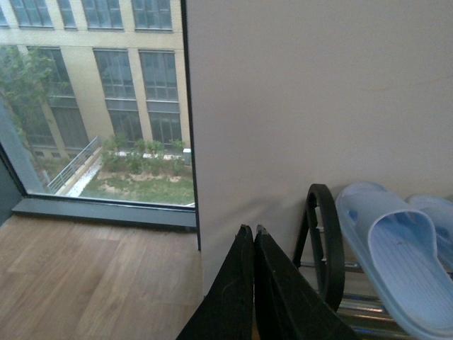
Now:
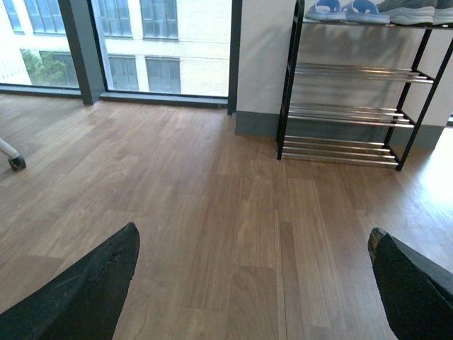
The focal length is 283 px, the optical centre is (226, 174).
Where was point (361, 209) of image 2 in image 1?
hidden
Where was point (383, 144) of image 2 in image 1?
hidden
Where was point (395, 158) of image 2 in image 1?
hidden
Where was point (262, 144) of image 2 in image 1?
hidden
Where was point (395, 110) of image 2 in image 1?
hidden
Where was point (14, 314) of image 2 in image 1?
on the gripper
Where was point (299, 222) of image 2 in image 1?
hidden
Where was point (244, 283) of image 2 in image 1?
out of view
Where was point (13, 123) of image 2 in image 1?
out of view
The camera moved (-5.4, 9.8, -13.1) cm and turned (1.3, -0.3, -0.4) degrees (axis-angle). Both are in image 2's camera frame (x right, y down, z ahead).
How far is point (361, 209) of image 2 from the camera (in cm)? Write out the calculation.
Match in image 1: hidden, so can't triangulate
Depth by eye ≈ 90.8 cm
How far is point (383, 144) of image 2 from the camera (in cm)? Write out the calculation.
Match in image 1: hidden, so can't triangulate
Depth by eye ≈ 127.7 cm
